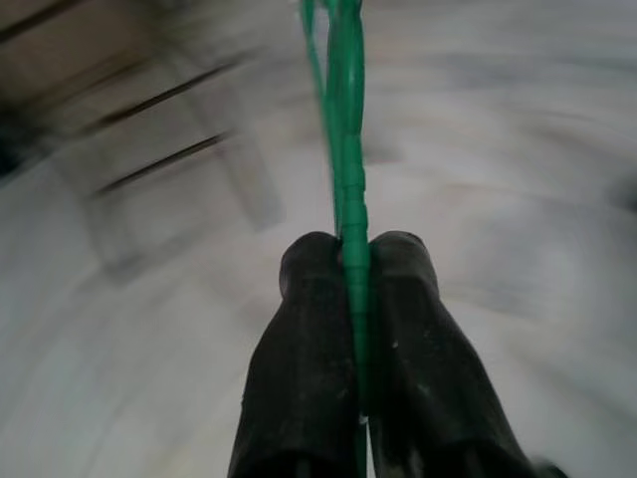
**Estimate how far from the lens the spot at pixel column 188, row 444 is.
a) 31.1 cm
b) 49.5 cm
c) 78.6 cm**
c

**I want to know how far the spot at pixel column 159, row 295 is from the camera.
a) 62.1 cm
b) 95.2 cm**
b

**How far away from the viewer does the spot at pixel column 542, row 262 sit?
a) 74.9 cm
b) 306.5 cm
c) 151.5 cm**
a

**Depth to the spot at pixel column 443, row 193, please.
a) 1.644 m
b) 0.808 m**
b

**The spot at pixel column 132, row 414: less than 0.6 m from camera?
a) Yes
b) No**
b

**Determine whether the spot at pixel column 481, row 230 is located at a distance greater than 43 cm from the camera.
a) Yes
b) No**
a

